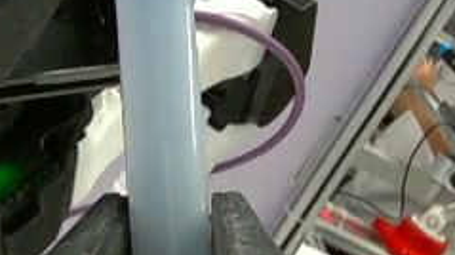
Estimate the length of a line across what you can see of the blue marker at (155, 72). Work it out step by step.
Real size: about 1.4 cm
Edge pixels: (121, 74), (197, 70)
Size in the image = sqrt((197 - 121)^2 + (74 - 70)^2) = 76 px
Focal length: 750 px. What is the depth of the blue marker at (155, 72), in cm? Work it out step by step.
Distance = focal length * real size / size in the image = 750 * 1.4 / 76 = 13.8 cm
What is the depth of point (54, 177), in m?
0.32
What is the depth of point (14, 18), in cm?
17.1
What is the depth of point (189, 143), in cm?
13.2
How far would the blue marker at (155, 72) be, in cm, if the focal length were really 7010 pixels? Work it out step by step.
Distance = focal length * real size / size in the image = 7010 * 1.4 / 76 = 129.1 cm
